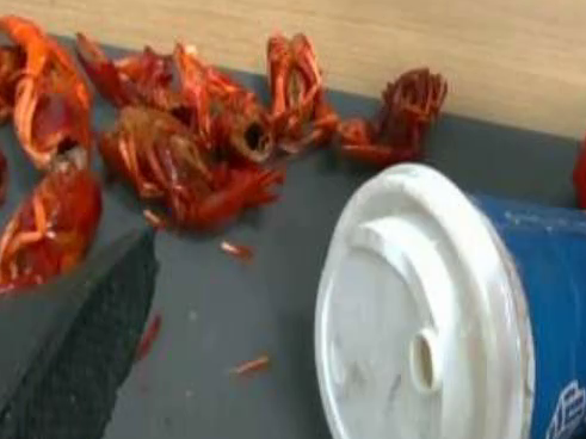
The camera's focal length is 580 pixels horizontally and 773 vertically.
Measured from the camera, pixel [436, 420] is 157mm away.
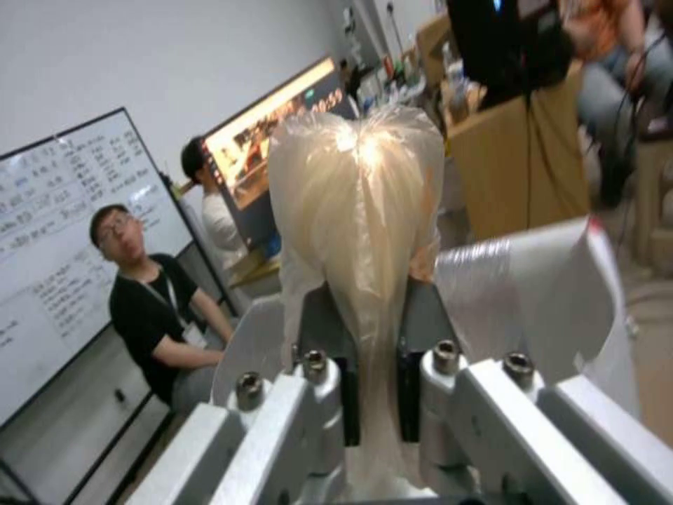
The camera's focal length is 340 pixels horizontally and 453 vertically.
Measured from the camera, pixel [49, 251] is 1767mm away.
